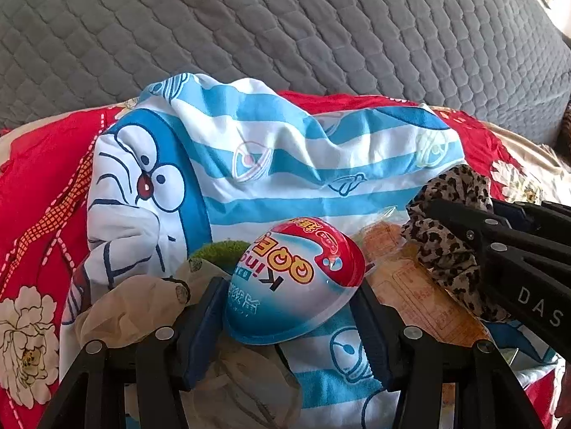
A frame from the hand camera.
Operator: In camera-relative terms, what left/right, up/down and forward/back movement carries the grey quilted cover at 356,13 to the position of the toy egg at 301,271?
1) 4 inches right, 14 inches down, 9 inches back
2) 4 inches left, 14 inches up, 9 inches back
3) 4 inches left, 14 inches down, 9 inches back
4) 4 inches right, 14 inches up, 9 inches back
Robot: 3
Operator: Is the toy egg narrow enough to fit between gripper fingers opened all the way to 3 inches?
1) Yes
2) No
Robot: 1
